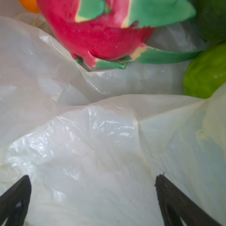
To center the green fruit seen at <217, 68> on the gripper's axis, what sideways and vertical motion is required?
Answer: 11.1cm to the right and 6.7cm up in the gripper's frame.
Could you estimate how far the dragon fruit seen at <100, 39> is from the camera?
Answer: That's 10.7cm.
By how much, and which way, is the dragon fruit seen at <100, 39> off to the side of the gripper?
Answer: Best guess: 0.6cm to the right.
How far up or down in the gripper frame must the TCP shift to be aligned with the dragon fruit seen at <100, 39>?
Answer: That's 8.9cm up, gripper frame.
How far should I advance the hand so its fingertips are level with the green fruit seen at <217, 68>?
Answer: 5.3cm in the pointing direction.
